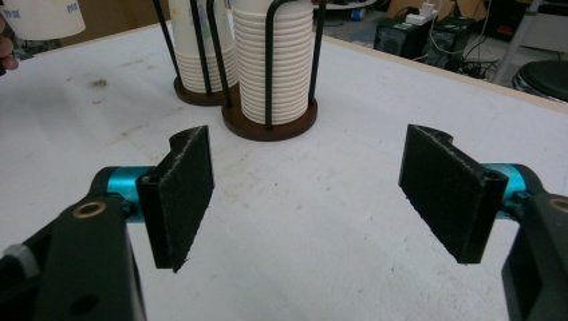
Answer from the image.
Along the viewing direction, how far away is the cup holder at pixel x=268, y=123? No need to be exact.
11 inches
